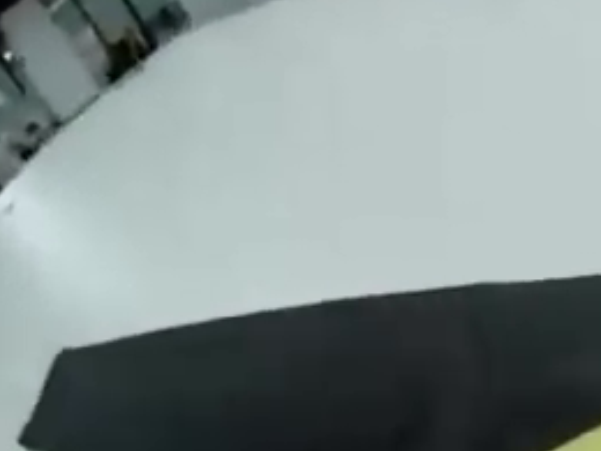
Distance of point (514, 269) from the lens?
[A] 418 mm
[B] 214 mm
B
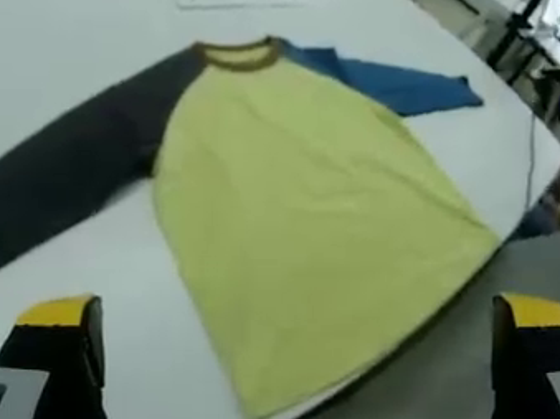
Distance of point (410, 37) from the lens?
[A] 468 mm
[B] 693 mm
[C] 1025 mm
B
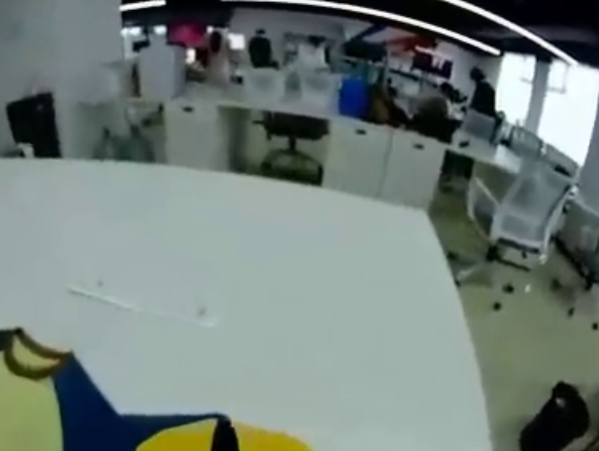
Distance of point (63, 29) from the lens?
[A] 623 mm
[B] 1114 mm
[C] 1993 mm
C
